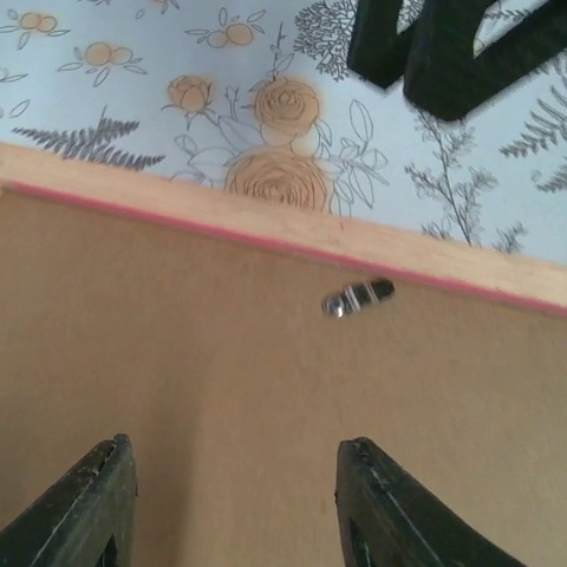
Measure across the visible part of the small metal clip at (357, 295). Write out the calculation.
Physical size: about 2.3 cm
Endpoints: (323, 310), (391, 282)
Apparent size = sqrt((391 - 323)^2 + (310 - 282)^2) = 74 px
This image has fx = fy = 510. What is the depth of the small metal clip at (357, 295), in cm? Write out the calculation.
Distance = focal length * physical size / apparent size = 510 * 2.3 / 74 = 15.9 cm
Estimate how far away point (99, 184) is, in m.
0.172
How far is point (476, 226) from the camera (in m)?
0.188
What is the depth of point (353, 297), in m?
0.162
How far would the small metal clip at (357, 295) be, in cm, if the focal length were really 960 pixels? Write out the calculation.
Distance = focal length * physical size / apparent size = 960 * 2.3 / 74 = 29.8 cm
